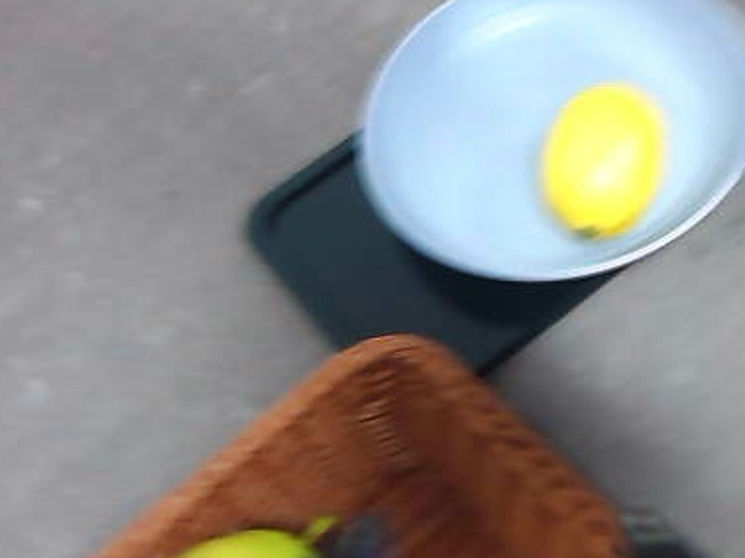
width across the lemon at 604,148: 5.8 cm
the lemon at 604,148 camera distance: 41.1 cm
the dark tray camera distance: 46.9 cm
sensor-to-light-blue plate distance: 50.7 cm
dist the dark tray at 352,272 to the light-blue plate at 470,93: 12.7 cm
